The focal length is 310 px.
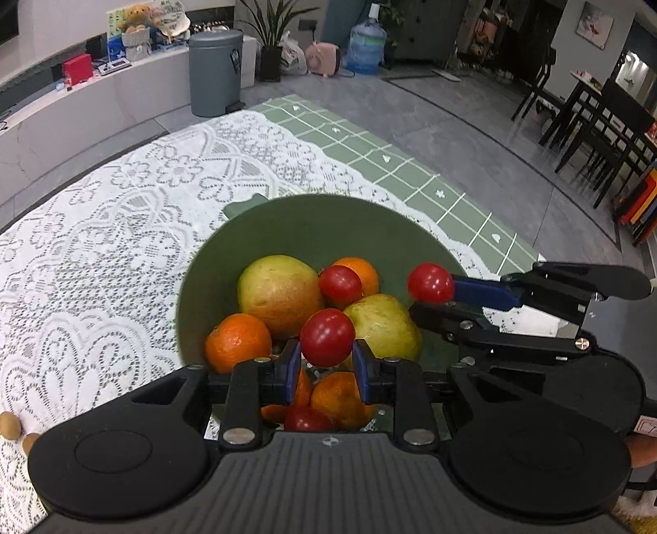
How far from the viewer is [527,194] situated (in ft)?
4.309

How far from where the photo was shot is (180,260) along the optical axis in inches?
10.61

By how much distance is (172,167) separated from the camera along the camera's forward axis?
0.350 metres

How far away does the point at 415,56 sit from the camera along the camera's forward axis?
2.201 meters

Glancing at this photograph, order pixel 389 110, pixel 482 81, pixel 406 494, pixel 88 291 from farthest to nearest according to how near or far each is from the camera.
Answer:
pixel 482 81 → pixel 389 110 → pixel 88 291 → pixel 406 494

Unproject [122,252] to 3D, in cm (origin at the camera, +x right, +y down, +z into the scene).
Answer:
(-21.3, -2.3, 26.2)

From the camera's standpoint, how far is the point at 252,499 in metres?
0.042

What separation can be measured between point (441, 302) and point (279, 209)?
132 millimetres

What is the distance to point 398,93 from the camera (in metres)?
1.766

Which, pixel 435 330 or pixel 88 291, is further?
pixel 88 291

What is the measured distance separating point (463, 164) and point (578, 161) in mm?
1943

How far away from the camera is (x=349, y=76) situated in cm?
181.2

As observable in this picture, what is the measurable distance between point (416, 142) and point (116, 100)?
143.3 centimetres

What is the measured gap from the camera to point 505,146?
64.54 inches

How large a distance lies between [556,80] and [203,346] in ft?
12.381

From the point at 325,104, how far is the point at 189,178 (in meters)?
1.356

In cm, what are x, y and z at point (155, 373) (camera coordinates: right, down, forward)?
(-13.8, 7.8, 20.4)

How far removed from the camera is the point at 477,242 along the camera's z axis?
35.8 centimetres

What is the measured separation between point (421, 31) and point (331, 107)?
1.572m

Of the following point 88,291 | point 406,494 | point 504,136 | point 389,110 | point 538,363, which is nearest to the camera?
point 406,494

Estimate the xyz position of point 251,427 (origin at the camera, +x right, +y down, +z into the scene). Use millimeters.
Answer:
(-19, 36, 65)

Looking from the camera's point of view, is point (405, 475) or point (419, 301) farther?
point (419, 301)
